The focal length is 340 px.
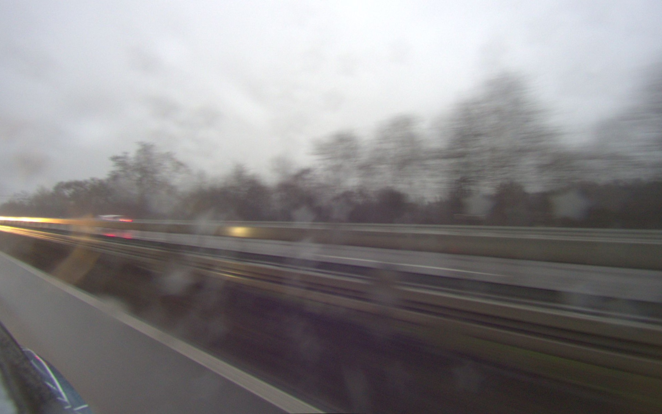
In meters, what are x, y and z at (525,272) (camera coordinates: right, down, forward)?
(1.60, 0.51, 2.75)

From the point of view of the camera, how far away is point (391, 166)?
80.3 feet

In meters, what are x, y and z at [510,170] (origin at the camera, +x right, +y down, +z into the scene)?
(10.49, -1.92, 19.54)

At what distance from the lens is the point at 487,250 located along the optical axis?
2.95 metres

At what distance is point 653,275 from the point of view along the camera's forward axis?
7.41 ft

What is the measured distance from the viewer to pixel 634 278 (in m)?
2.40

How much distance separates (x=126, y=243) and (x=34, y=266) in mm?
3035

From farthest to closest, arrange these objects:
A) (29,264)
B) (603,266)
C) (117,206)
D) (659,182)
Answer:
(117,206) → (659,182) → (29,264) → (603,266)

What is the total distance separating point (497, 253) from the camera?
9.32 feet

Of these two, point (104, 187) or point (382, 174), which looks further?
point (104, 187)

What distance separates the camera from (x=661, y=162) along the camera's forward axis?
15759mm

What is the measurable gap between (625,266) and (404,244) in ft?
5.44

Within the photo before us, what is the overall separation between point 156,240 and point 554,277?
8183 mm

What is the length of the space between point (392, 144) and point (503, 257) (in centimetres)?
2170

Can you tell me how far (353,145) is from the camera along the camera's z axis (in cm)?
2570

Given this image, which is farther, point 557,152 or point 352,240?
point 557,152

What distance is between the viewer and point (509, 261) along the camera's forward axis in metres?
2.81

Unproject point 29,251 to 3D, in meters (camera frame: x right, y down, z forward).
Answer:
(-11.02, 1.65, 12.80)

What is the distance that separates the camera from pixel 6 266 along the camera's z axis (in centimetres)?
931

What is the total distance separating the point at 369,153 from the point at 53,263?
66.6 ft

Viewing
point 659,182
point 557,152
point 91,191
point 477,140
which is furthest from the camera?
point 91,191

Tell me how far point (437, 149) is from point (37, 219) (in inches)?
787
